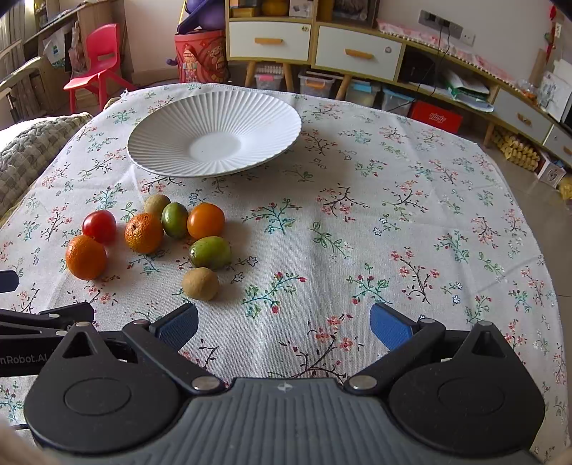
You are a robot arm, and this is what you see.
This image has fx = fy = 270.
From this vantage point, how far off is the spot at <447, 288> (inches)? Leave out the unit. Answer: 8.5
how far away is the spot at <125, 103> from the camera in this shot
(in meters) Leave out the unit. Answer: 0.383
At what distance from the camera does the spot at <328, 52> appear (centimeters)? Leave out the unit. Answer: 91.9
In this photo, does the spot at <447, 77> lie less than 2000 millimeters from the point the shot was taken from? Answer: yes
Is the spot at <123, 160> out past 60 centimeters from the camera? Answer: no
